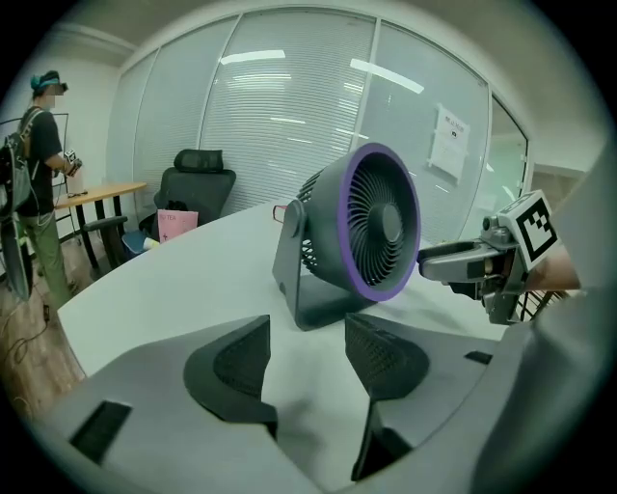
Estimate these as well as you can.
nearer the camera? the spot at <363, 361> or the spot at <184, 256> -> the spot at <363, 361>
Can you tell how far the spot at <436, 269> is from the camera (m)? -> 0.160 m
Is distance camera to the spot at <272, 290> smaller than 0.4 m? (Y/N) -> Y
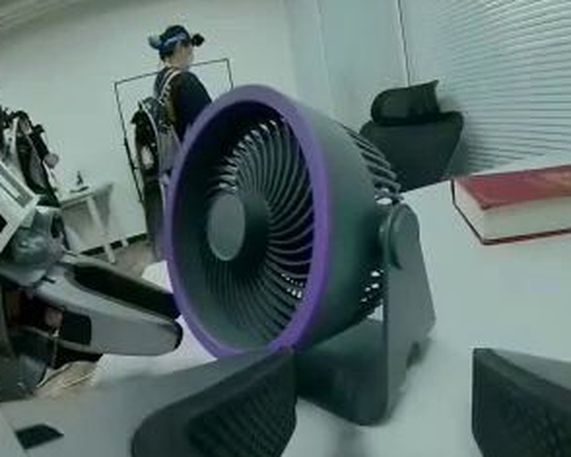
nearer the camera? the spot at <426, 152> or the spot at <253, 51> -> the spot at <426, 152>
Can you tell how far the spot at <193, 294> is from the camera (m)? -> 0.204 m
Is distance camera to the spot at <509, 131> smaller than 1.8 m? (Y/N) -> Y
